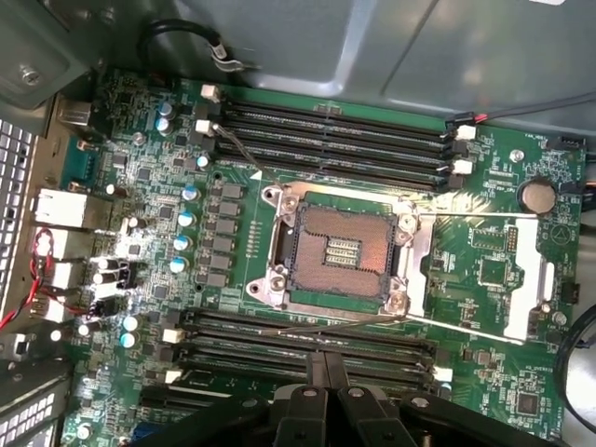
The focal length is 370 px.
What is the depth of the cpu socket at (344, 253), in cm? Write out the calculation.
Real span ≈ 8.5 cm
Opposite edges: (271, 243), (419, 264)
Span in pixels = sqrt((419 - 271)^2 + (264 - 243)^2) = 149 px
Distance = focal length * real span / span in pixels = 370 * 8.5 / 149 = 21.1 cm
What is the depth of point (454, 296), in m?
0.217
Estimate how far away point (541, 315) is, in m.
0.217
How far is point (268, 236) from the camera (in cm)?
21.6
